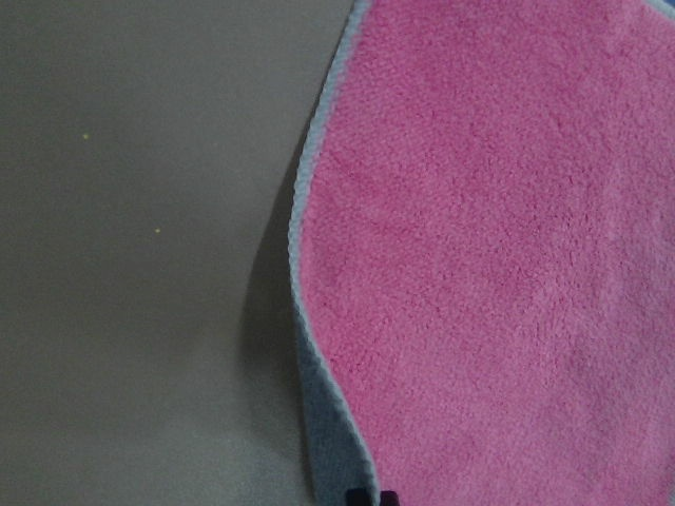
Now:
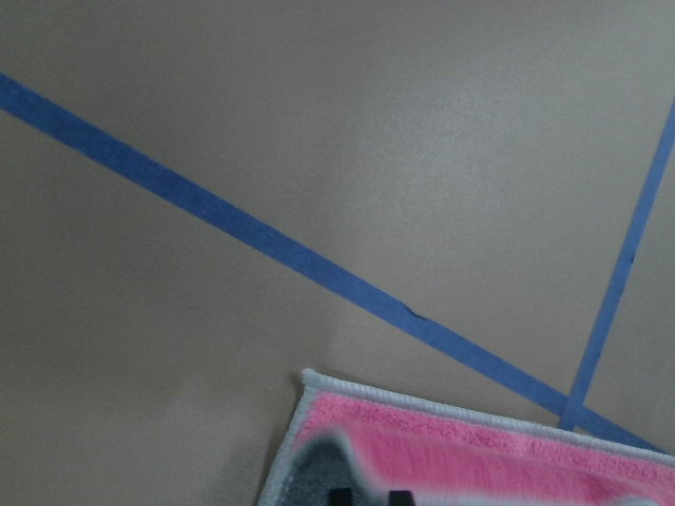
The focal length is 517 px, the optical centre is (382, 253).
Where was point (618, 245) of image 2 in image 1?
out of view
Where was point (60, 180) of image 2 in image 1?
out of view
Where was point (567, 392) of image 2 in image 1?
out of view
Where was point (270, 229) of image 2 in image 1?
out of view
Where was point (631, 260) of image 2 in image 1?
out of view
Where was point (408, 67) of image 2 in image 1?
out of view
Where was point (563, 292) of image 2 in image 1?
out of view
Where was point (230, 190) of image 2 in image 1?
out of view
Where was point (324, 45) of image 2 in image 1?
out of view
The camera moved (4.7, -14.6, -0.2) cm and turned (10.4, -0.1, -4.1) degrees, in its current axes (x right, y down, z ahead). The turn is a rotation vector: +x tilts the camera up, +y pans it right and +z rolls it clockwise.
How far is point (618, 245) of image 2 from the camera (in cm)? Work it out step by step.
Match in image 1: out of view, so can't triangulate
Estimated depth ≈ 26.8 cm
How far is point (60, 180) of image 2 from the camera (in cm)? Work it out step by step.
Match in image 1: out of view, so can't triangulate
Estimated depth ≈ 16.9 cm
